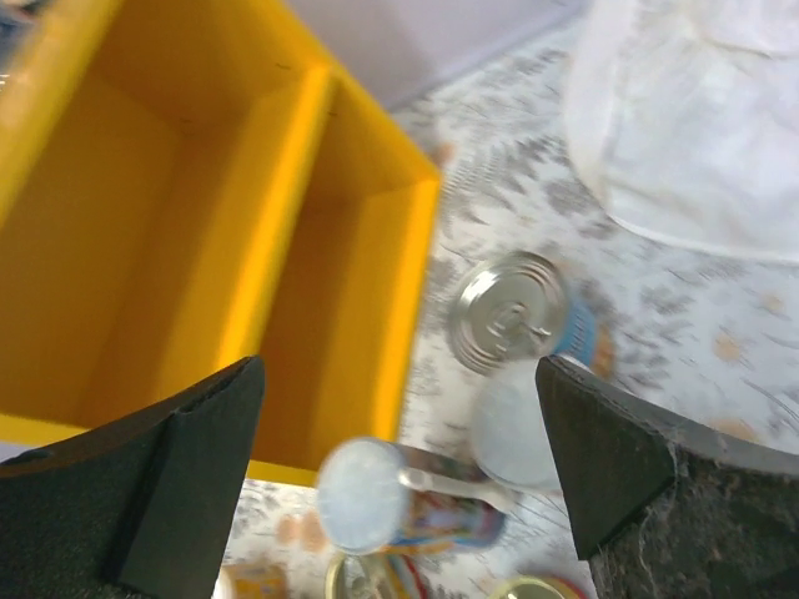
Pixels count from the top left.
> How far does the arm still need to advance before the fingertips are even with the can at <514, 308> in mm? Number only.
117
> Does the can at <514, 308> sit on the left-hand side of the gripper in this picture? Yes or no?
no
